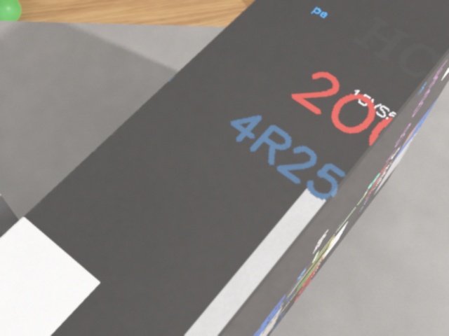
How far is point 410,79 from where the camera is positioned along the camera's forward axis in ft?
0.59

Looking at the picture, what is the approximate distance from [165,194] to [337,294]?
18.6 cm

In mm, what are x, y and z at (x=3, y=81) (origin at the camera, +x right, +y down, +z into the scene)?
(-141, -55, 376)

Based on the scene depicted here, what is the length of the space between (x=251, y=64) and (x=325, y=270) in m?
0.17

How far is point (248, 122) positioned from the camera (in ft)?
0.56

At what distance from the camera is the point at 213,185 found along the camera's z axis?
160mm

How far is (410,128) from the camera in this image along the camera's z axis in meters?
0.25

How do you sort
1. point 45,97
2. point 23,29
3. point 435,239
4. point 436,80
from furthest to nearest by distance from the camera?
point 23,29, point 45,97, point 435,239, point 436,80

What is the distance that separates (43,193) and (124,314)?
0.701 ft

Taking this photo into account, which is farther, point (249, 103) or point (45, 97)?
point (45, 97)

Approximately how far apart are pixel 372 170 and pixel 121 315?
4.38 inches

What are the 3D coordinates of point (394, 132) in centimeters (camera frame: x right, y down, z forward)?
(5.7, -1.2, 19.7)

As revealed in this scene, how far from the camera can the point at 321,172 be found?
16.3 centimetres

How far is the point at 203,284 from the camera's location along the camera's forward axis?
0.15m

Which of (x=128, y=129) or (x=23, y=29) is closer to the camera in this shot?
(x=128, y=129)

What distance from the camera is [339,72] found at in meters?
0.18

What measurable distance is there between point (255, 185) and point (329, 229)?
0.209ft

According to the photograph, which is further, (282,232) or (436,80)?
(436,80)

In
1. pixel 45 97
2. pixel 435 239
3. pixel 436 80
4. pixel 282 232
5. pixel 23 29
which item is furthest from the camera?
pixel 23 29

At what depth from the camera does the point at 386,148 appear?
0.676 feet

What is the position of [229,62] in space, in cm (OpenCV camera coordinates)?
(0.1, -3.2, 18.0)

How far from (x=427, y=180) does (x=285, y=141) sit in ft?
0.69

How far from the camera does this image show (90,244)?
0.15 m
